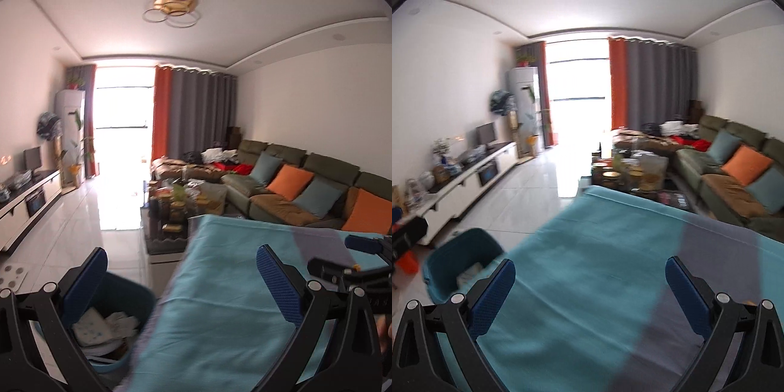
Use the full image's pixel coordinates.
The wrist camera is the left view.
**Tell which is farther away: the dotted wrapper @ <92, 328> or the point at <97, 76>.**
point at <97, 76>

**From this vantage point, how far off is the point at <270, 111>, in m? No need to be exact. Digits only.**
2.75

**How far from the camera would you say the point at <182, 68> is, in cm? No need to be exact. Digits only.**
317

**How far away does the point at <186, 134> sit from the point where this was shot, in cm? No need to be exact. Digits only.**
372

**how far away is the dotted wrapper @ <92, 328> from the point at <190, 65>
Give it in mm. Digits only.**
4033

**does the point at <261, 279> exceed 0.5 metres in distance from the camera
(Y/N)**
N

